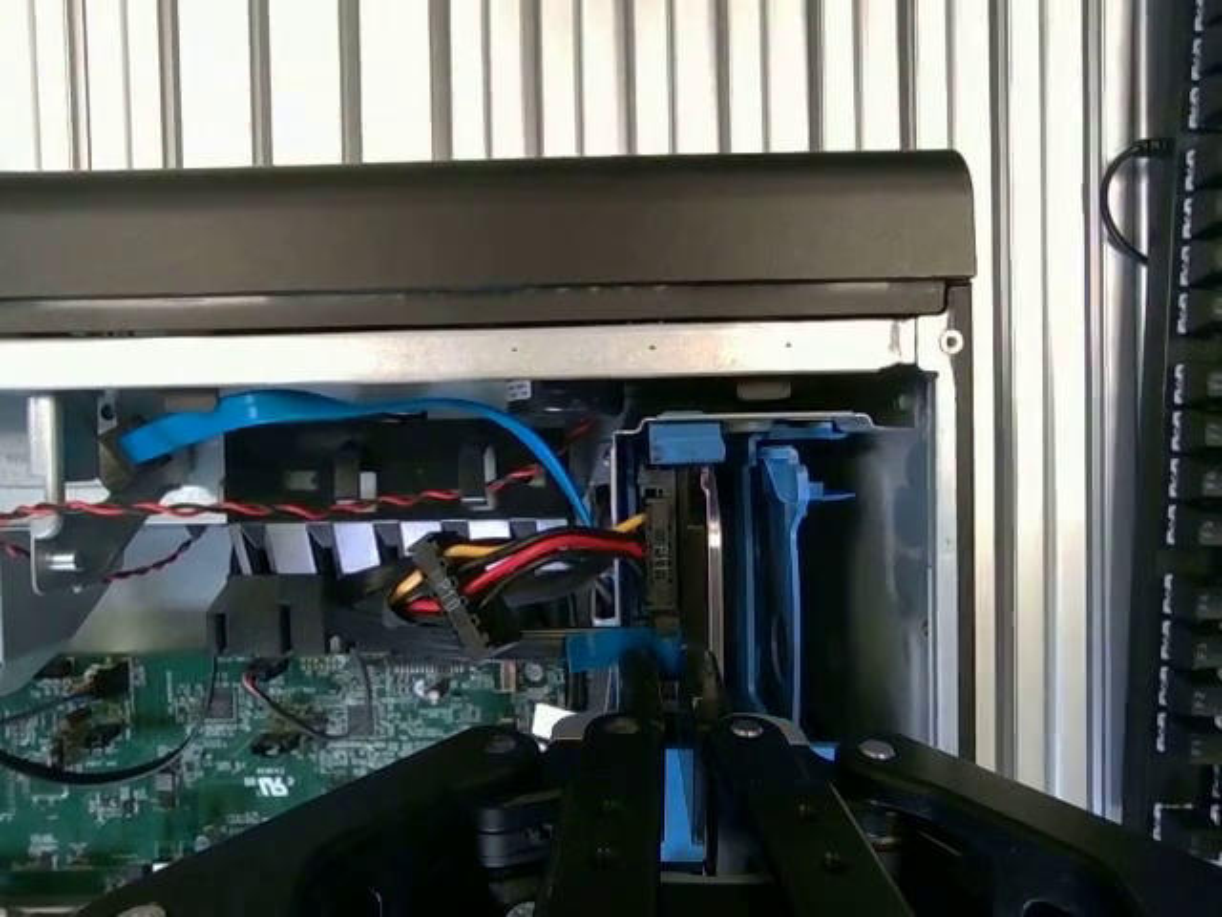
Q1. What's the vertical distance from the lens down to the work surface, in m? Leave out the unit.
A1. 0.331

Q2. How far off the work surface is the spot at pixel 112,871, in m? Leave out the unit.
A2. 0.021

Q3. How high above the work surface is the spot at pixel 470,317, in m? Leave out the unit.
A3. 0.174

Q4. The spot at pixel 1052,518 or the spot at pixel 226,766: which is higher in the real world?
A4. spot at pixel 226,766

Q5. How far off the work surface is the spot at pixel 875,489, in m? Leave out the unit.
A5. 0.133

